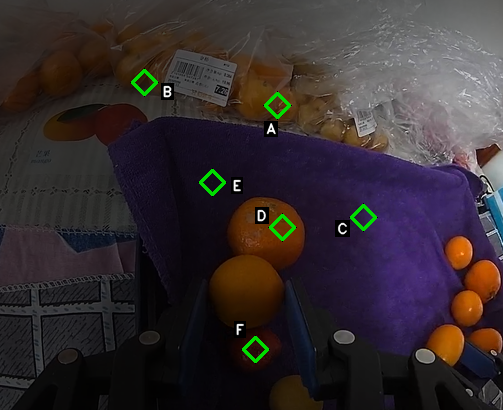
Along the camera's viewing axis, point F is 11 cm out.
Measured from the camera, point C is 21 cm away.
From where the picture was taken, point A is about 22 cm away.
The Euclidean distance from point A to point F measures 19 cm.
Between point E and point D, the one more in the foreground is point D.
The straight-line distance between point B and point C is 21 cm.
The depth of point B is 21 cm.
